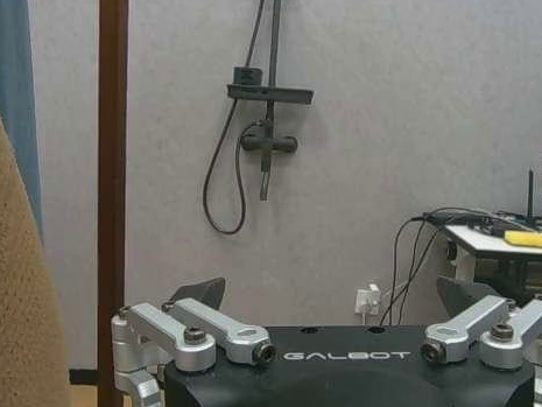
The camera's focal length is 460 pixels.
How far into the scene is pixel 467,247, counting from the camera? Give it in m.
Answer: 1.16
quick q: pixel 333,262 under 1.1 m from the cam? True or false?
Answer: False.
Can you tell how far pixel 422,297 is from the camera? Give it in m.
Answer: 1.66
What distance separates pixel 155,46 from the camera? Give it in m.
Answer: 1.60
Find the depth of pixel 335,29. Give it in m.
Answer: 1.55
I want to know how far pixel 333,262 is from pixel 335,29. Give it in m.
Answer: 0.83
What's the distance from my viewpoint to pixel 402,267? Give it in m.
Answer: 1.65
